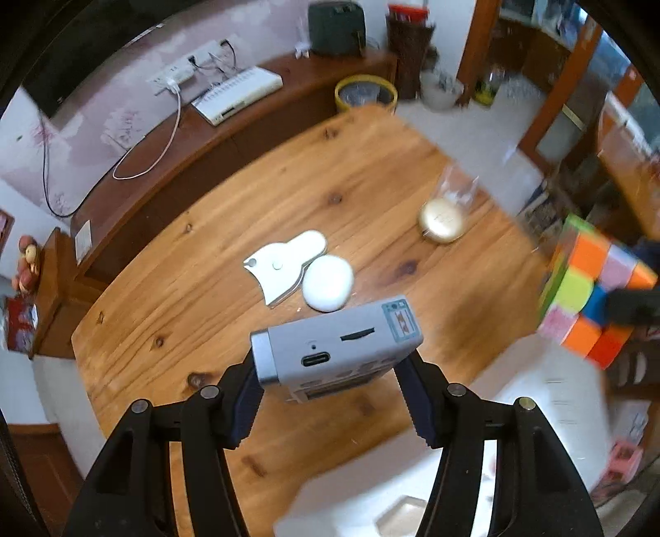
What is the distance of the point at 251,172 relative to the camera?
299 mm

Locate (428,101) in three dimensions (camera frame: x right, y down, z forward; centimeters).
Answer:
(55.8, -100.2, 112.0)

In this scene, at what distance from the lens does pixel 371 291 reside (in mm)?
248

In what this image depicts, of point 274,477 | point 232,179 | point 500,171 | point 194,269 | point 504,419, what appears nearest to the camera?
point 504,419

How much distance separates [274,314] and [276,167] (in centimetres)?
18.5

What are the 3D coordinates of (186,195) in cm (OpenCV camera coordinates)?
(-55.9, -31.2, 82.8)

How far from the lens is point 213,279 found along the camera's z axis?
0.853ft

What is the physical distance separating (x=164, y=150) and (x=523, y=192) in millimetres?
1669

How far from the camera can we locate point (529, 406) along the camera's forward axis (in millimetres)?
56

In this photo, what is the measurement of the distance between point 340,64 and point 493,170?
91.7cm

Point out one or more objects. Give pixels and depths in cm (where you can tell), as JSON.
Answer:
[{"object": "clear plastic box", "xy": [458, 182]}, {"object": "wooden table", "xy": [248, 207], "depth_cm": 28.4}, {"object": "round gold case", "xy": [441, 221], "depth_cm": 24.7}, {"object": "yellow-rimmed bin", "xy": [365, 93], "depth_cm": 84.9}, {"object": "cube", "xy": [586, 298]}, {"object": "white oval case", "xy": [328, 282], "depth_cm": 23.2}]

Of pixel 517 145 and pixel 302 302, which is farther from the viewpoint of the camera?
pixel 517 145

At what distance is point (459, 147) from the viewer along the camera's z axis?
108.5 cm

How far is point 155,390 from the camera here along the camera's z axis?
22.5 centimetres

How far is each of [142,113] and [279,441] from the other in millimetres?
1230

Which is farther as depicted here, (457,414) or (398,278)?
(398,278)

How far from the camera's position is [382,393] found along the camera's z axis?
21.9 centimetres

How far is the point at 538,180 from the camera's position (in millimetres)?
1017
